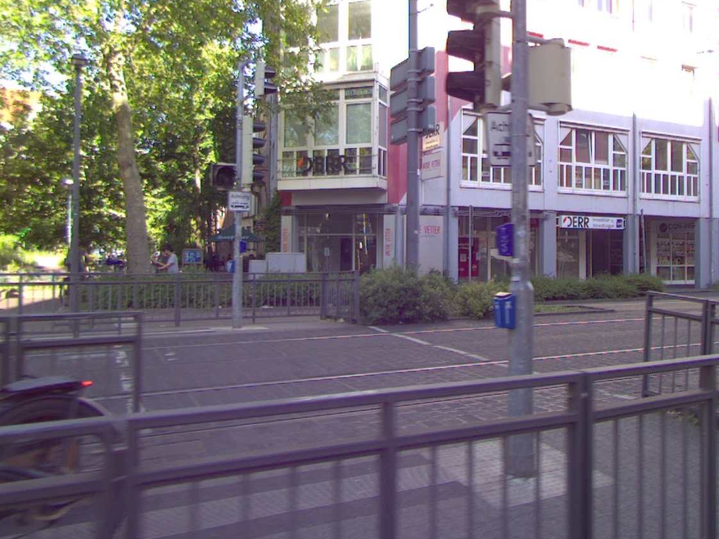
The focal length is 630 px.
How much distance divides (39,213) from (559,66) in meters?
30.0

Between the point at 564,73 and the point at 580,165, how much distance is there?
21544 millimetres

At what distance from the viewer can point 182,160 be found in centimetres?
3672

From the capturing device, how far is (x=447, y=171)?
21.4 meters

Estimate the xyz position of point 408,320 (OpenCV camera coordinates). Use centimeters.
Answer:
(94, 92, 1186)

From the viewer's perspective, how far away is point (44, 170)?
26185 millimetres

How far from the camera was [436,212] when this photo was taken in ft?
70.0

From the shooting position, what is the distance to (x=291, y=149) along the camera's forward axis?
2115 centimetres

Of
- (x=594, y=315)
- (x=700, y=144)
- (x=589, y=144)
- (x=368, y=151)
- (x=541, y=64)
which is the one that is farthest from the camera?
(x=700, y=144)

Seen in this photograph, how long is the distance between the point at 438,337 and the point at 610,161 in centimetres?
1845

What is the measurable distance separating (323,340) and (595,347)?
3.85 metres

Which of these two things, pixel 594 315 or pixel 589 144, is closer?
pixel 594 315

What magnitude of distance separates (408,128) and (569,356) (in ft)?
19.8

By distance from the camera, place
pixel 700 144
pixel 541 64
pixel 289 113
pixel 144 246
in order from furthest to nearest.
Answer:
1. pixel 700 144
2. pixel 289 113
3. pixel 144 246
4. pixel 541 64

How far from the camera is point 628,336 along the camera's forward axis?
9.51m

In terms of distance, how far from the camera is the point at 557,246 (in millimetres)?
28072

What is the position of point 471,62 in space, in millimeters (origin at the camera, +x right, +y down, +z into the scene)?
(768, -1352, 4175)

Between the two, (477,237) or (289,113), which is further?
(477,237)

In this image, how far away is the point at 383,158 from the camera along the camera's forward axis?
20.9 meters

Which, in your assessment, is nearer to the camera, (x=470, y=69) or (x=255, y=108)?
(x=470, y=69)

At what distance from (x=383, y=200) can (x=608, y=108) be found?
10.5 m

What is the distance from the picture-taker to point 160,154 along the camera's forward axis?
39.4 m

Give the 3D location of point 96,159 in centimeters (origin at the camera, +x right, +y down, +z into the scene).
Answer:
(-1181, -482, 2939)
